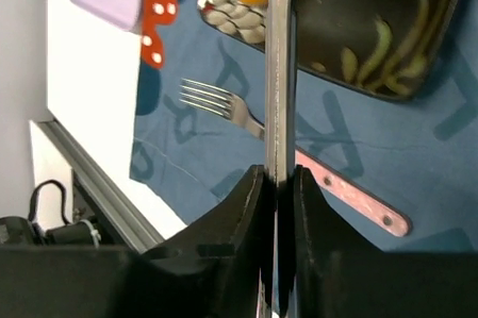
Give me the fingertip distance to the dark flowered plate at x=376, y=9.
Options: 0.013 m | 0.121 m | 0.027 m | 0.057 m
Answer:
0.121 m
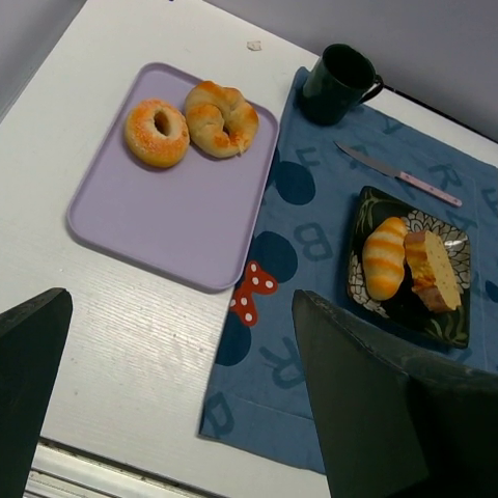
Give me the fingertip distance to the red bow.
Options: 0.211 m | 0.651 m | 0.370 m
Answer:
0.370 m
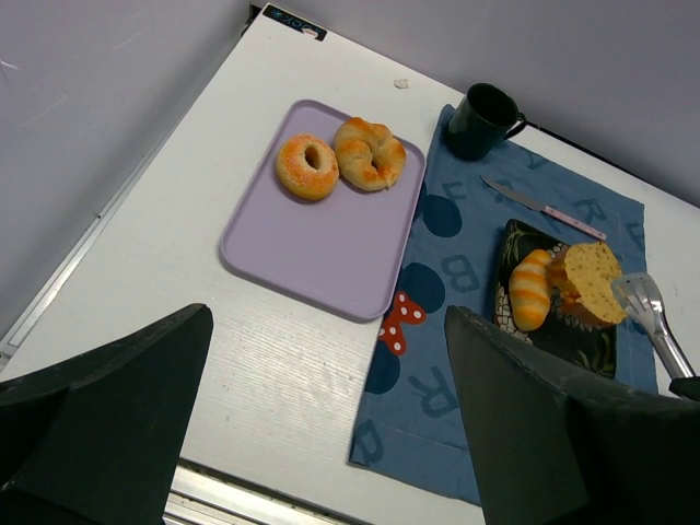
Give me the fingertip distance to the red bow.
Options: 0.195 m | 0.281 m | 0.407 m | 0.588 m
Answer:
0.407 m
